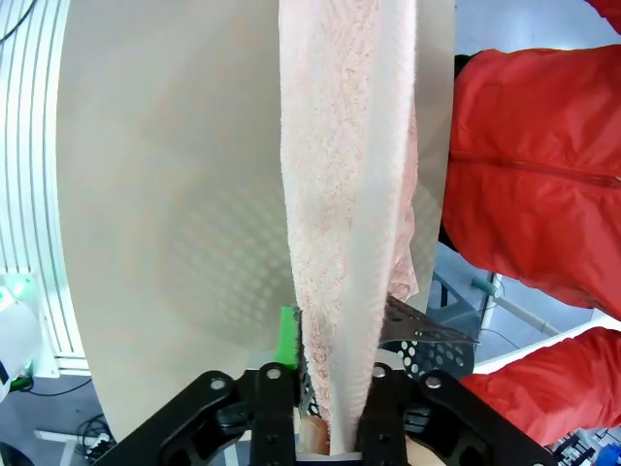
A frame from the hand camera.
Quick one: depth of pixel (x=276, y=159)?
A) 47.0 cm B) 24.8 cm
A)
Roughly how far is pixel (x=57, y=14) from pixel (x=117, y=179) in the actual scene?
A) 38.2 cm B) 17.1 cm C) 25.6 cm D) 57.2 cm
A)
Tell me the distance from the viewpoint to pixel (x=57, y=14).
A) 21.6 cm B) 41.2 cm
B)
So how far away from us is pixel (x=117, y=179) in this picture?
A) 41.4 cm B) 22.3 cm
A)
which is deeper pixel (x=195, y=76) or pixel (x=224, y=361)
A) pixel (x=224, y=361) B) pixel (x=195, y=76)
A)
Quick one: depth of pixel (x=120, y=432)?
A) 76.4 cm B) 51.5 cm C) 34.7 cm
B)
